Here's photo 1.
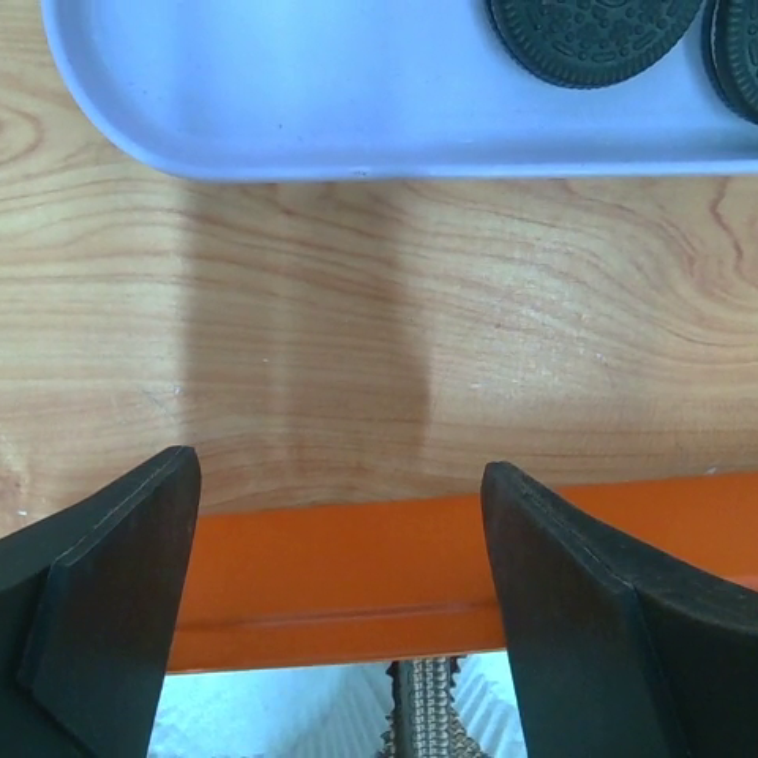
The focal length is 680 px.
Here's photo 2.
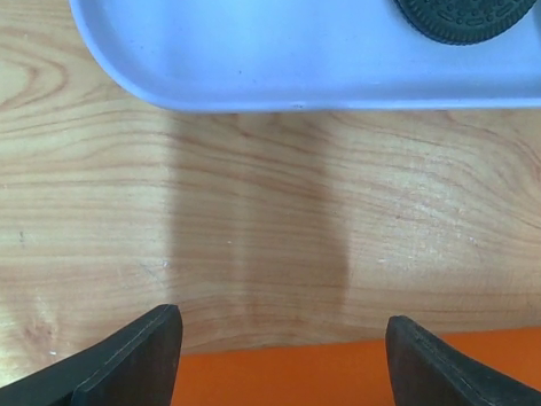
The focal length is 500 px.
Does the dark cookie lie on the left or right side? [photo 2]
right

